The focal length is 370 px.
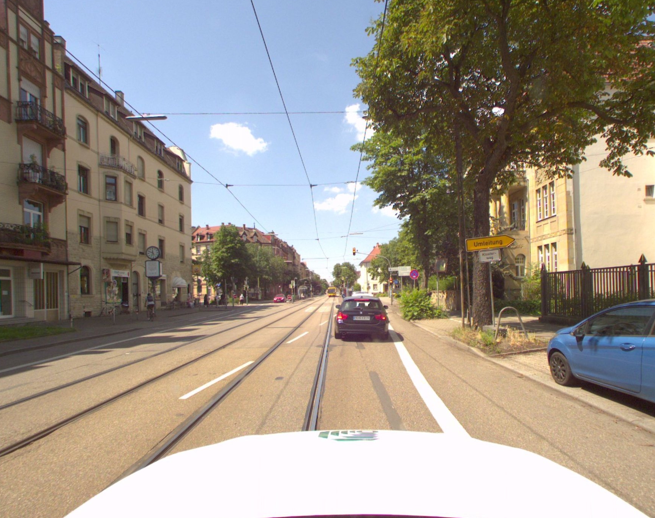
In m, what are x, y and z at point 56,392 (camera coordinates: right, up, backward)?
(-4.47, -2.20, -6.15)

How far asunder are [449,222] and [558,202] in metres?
7.88

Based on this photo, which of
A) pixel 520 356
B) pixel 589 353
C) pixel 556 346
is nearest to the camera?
pixel 589 353

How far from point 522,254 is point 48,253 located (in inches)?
1242

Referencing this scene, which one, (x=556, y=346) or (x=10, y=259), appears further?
(x=10, y=259)

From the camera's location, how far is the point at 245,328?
16.8m

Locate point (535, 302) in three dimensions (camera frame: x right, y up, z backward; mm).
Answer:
(12034, -2509, -20530)

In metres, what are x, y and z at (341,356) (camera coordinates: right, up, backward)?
(0.36, -2.30, -8.54)

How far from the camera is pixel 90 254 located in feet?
89.3

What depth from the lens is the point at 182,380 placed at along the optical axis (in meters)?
6.66

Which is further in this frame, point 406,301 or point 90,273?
point 90,273

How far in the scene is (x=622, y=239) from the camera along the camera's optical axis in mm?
22298

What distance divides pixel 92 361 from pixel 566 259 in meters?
24.9

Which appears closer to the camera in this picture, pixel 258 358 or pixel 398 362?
pixel 398 362

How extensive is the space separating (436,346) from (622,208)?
20.1 metres

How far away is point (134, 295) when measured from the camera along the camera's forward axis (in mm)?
32910

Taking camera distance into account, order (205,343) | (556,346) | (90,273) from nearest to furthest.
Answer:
(556,346) < (205,343) < (90,273)

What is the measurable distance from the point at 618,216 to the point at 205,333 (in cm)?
2489

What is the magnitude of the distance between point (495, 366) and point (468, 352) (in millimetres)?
1973

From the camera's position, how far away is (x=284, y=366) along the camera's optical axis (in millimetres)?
7526

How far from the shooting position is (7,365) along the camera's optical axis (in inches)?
369

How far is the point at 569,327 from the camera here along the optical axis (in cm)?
582

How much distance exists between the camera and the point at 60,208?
24711 mm
